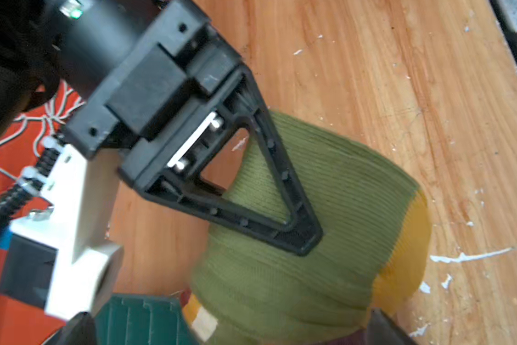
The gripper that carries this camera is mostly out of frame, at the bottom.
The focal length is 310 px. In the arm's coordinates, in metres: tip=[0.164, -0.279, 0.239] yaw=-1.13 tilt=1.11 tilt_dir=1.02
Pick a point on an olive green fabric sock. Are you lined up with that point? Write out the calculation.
Olive green fabric sock: at (267, 296)
Where the gripper would land if lowered vertically: (330, 315)
Offset right in the picture ≈ -0.016 m
Offset up in the picture ≈ 0.008 m
Picture right, in the arm's axes = (cos(yaw), sin(yaw)) = (cos(-1.13), sin(-1.13)) = (0.427, -0.904)
Picture up, in the arm's axes = (-sin(yaw), cos(yaw)) = (0.904, 0.427)
Move = offset right × picture right + offset up × picture up = -0.016 × (0.427, -0.904) + 0.008 × (0.904, 0.427) = (0.000, 0.018) m
Target = tip + move = (0.164, -0.279) + (0.000, 0.018) = (0.164, -0.261) m
Distance to move = √(0.000² + 0.018²) = 0.018 m
Lined up (within 0.02 m)? 0.018 < 0.02, so yes
